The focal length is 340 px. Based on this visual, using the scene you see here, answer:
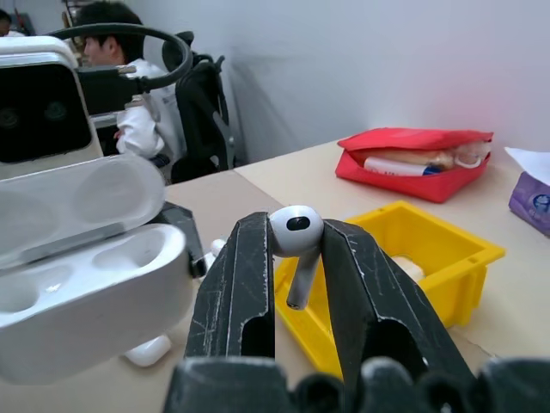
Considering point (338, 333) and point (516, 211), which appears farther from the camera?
point (516, 211)

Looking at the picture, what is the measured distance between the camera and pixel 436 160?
51.7cm

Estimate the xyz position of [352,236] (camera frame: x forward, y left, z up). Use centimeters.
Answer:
(7.9, -1.8, -0.7)

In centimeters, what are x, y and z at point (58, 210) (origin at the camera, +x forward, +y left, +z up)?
(11.4, 7.3, -0.2)

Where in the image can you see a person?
(140, 132)

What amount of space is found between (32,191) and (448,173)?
0.52 metres

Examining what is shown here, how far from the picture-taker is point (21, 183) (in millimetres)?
115

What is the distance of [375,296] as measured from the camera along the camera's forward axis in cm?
6.3

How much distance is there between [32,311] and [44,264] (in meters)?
0.02

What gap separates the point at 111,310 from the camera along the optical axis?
0.297 ft

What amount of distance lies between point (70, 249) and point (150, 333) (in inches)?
1.48

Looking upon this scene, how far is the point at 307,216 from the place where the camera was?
0.09 m

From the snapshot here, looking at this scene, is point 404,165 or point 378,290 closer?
point 378,290

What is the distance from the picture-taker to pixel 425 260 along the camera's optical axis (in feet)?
1.13

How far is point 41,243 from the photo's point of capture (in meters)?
0.11

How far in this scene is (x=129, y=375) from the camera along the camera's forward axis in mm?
289

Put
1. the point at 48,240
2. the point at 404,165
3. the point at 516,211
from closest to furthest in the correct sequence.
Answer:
the point at 48,240 < the point at 516,211 < the point at 404,165

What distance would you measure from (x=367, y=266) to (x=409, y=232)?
0.32 meters
